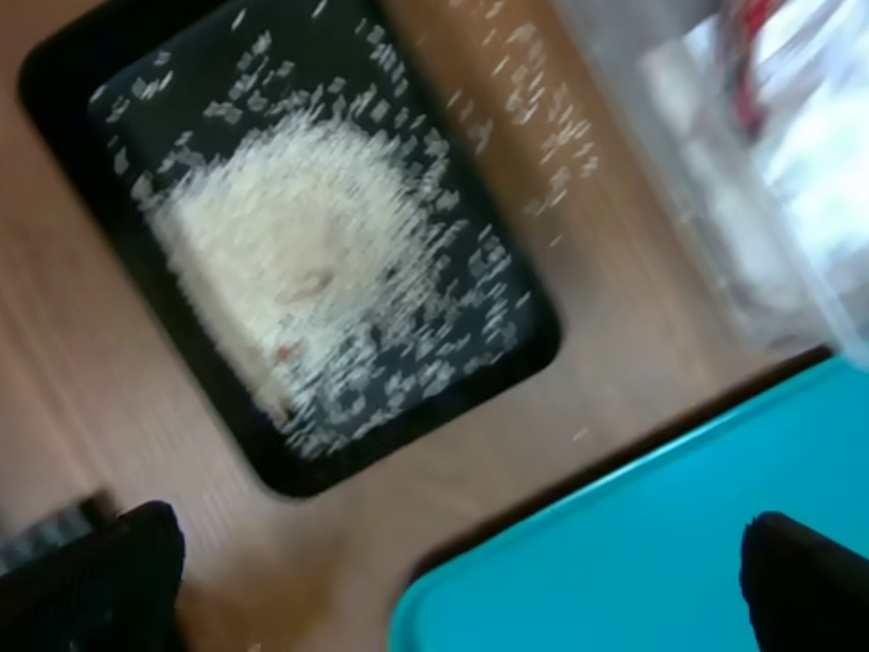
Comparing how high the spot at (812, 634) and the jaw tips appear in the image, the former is lower.
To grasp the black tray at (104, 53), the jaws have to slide left.
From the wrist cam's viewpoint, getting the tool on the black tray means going up.
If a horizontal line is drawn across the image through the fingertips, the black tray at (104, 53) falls above it.
